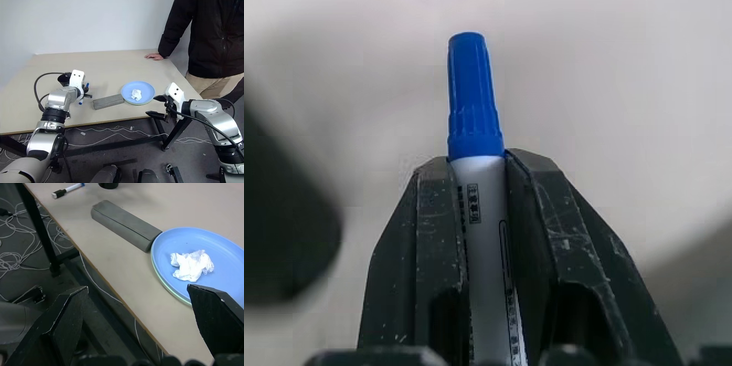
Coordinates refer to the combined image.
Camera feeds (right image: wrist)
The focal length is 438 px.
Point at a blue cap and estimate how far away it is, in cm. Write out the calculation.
Position in the image: (473, 96)
Opposite edges: (449, 97), (494, 93)
Size in pixels = √((494 − 449)² + (97 − 93)²) = 45 px
Real size ≈ 1.0 cm
Depth = focal length × real size ÷ size in pixels = 438 × 1.0 ÷ 45 = 9.7 cm
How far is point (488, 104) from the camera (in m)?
0.102
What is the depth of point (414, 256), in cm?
6.6
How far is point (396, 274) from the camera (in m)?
0.064
